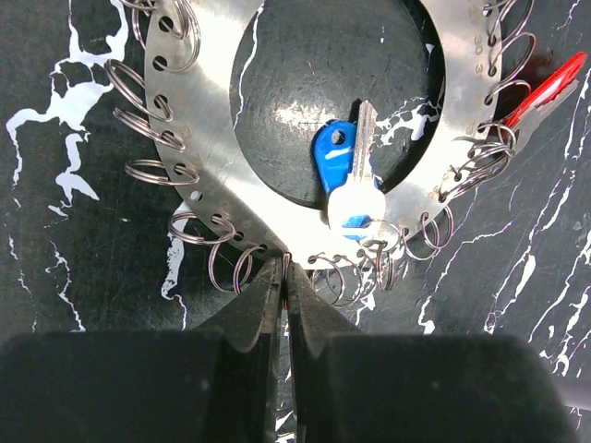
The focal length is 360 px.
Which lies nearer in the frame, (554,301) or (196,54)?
(196,54)

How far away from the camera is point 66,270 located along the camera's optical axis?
0.127m

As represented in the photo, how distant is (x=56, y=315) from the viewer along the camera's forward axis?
0.432 ft

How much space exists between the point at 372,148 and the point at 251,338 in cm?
10.3

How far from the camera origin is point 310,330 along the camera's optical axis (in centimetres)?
7.8

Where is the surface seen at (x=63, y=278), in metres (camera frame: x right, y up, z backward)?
(-0.081, -0.019, -0.128)

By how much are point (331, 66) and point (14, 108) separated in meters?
0.104

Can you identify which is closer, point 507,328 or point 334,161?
point 334,161

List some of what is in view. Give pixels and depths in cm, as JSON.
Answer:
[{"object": "round metal disc", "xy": [195, 176], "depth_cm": 12.9}, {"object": "blue-headed key", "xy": [332, 160], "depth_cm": 14.2}, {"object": "pale-headed key", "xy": [355, 210], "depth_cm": 14.7}, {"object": "red key", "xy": [547, 82], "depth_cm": 15.4}]

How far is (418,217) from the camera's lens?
0.538 feet

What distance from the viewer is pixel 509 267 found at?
0.205 meters

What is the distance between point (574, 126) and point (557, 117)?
0.050ft

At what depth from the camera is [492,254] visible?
0.645 ft

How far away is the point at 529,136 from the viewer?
6.87 inches

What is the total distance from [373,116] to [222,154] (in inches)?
2.42

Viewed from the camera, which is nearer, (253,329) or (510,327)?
(253,329)

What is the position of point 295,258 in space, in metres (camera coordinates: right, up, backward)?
(0.003, -0.014, -0.153)

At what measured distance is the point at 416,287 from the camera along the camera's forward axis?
0.611 ft
